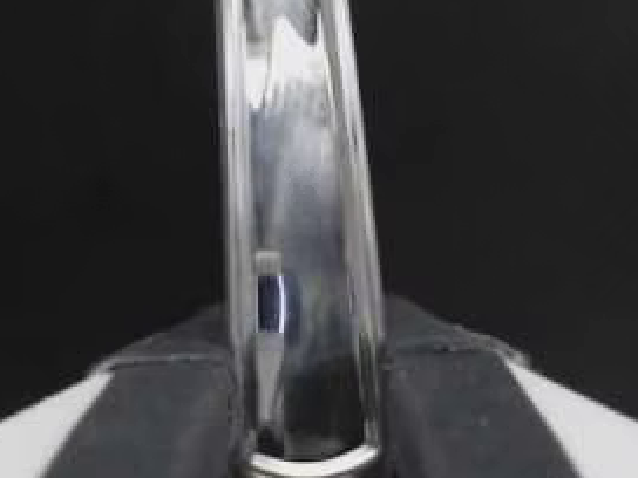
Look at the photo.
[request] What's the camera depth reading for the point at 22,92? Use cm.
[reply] approx. 20.8cm
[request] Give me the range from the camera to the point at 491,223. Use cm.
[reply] approx. 22.9cm
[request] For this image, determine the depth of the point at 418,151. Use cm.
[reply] approx. 22.4cm
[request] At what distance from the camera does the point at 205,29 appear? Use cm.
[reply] approx. 21.4cm
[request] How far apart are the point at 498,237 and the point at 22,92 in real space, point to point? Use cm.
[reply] approx. 7.4cm
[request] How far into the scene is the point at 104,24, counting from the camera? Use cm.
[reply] approx. 21.1cm
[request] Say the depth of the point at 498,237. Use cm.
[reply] approx. 22.9cm
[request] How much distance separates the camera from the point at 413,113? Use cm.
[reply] approx. 22.4cm
